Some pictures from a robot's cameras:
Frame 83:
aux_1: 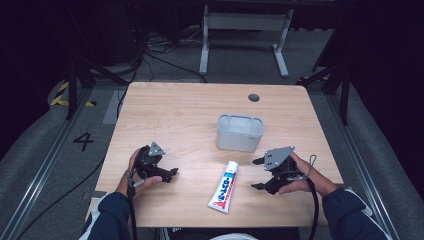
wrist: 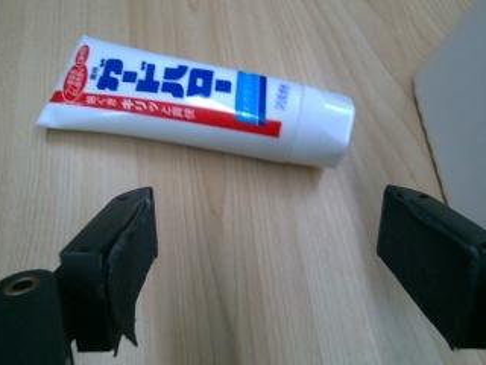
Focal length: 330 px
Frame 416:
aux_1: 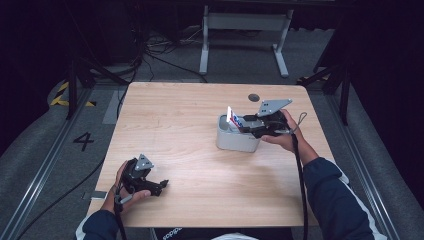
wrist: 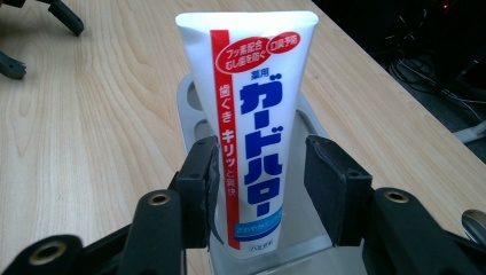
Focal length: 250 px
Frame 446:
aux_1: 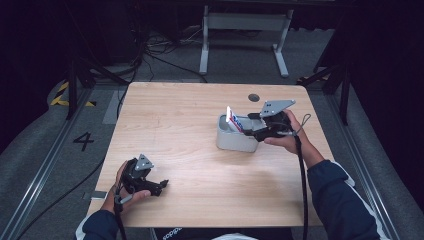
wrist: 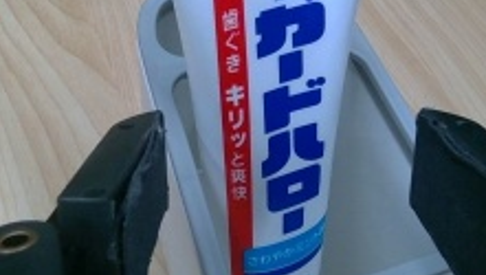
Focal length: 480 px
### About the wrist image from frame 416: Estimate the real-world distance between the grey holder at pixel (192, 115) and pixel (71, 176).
157 mm

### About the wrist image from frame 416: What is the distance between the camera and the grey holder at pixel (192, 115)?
134 mm

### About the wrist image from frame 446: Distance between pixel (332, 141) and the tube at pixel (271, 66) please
34 mm

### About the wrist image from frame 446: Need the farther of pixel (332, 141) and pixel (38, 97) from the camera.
pixel (38, 97)

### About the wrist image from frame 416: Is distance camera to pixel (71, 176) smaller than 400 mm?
yes

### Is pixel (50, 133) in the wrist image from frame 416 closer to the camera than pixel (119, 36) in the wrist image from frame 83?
no

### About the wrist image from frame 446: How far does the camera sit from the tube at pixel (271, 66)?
123 mm

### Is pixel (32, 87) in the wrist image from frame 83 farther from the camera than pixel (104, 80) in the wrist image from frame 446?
no

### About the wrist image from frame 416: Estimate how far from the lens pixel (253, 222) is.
132 mm

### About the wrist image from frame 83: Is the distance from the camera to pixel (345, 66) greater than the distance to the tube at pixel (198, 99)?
yes

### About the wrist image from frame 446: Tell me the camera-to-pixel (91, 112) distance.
264 mm

